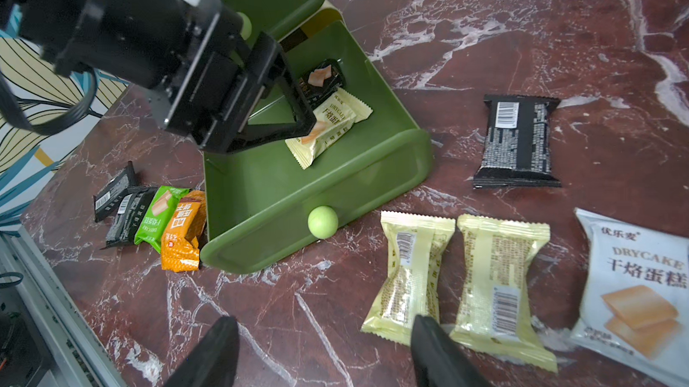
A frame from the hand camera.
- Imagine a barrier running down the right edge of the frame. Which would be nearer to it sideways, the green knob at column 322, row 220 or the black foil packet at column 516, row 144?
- The black foil packet.
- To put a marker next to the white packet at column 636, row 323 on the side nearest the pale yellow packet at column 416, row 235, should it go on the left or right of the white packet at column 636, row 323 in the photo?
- Left.
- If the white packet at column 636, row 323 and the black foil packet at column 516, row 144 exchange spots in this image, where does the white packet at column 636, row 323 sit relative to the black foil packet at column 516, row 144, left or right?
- Left.
